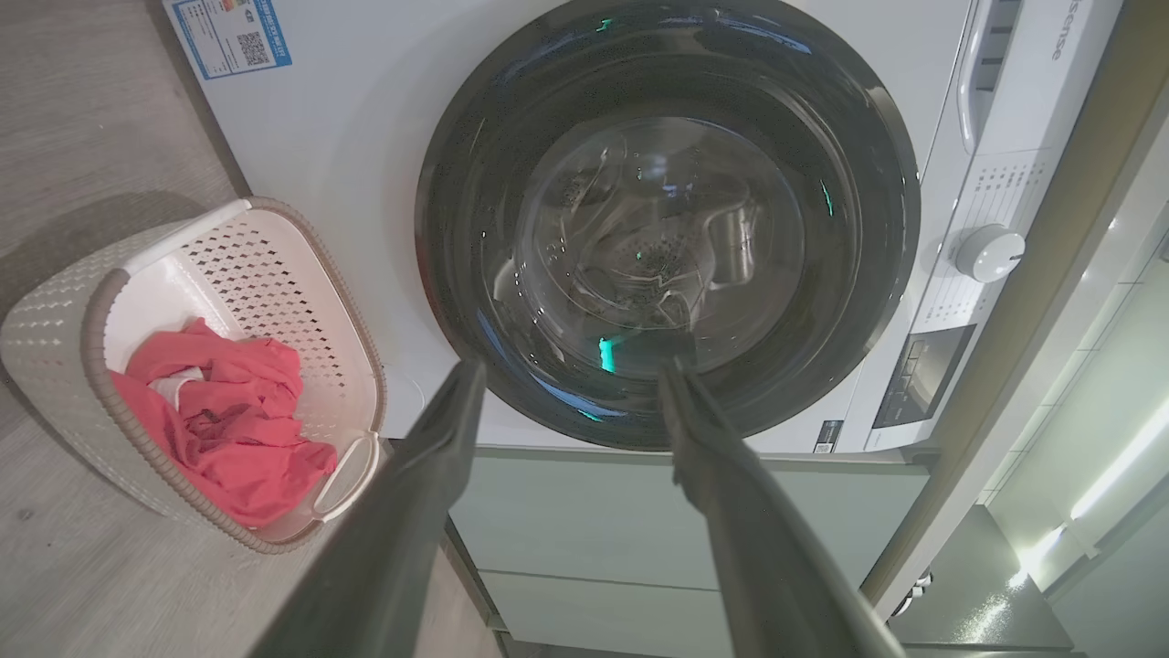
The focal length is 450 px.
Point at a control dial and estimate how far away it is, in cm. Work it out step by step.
Position in the image: (989, 251)
Edge pixels: (975, 280), (1002, 225)
Size in the image = √((1002 - 975)² + (280 - 225)²) = 61 px
Real size ≈ 5.6 cm
Depth = focal length · real size / size in the image = 450 · 5.6 / 61 = 41.3 cm
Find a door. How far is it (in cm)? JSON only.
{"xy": [475, 184], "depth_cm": 42.2}
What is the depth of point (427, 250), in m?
0.461
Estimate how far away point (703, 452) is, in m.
0.081
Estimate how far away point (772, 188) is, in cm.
43.1
